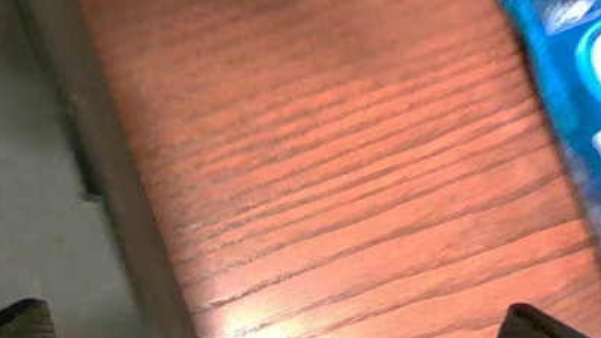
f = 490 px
closer one? the spot at (246, 213) / the spot at (492, 292)
Tell me briefly.
=> The spot at (246, 213) is closer.
distance from camera to the spot at (398, 283)? Tell me briefly.
=> Roughly 0.202 m.
Please report the distance between the lens and the spot at (291, 276). Tell me briefly.
=> It's roughly 0.188 m from the lens.
How much distance separates the camera from the spot at (421, 185)? Tell me briefly.
=> The spot at (421, 185) sits about 0.200 m away.
What's the distance from my viewpoint to the spot at (403, 24)? Tell me briefly.
=> Roughly 0.189 m from the viewpoint.
The spot at (291, 276) and the spot at (492, 292): distance? Tell me briefly.
=> Approximately 0.092 m.
